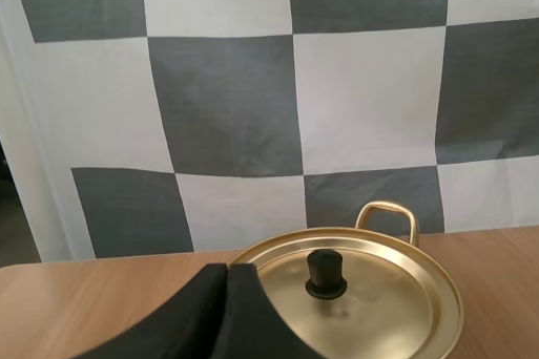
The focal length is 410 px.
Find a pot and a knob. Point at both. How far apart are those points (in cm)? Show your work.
Pot: at (381, 324), depth ≈ 24.7 cm
Knob: at (327, 274), depth ≈ 26.5 cm
Difference across the image ≈ 4.1 cm
Depth difference = 26.5 − 24.7 = 1.8 cm
Straight-line distance = √(difference across the image² + depth difference²) = √(4.1² + 1.8²) = 4.5 cm
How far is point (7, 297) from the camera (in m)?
0.423
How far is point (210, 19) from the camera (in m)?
0.435
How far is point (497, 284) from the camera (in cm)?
37.6
